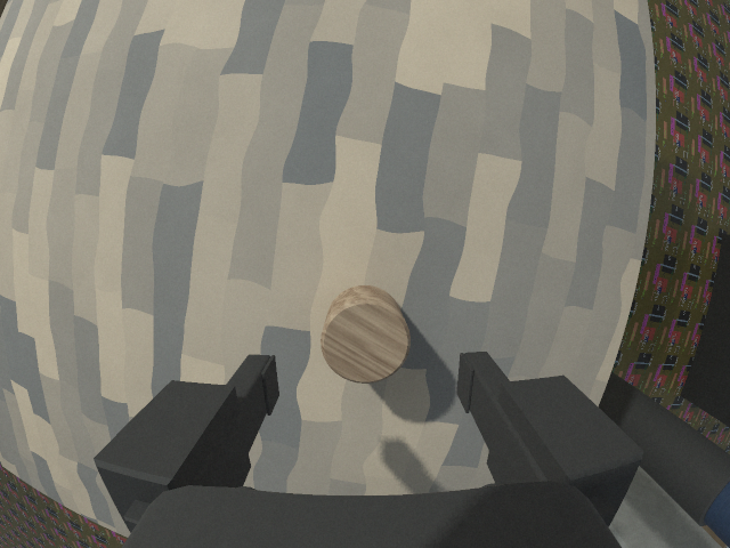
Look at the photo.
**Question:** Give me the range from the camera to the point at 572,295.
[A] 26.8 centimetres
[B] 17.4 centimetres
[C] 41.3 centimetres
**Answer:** [B] 17.4 centimetres

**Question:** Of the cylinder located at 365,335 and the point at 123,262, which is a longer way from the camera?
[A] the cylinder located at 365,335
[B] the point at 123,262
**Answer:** [B] the point at 123,262

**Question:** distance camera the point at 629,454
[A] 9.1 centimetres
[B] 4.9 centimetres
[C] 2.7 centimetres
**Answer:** [B] 4.9 centimetres

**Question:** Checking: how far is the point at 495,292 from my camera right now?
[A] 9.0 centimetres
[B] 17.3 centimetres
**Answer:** [B] 17.3 centimetres

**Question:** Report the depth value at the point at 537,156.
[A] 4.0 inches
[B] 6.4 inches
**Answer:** [B] 6.4 inches

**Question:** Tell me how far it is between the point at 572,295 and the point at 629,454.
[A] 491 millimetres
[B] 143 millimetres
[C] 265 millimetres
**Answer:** [B] 143 millimetres

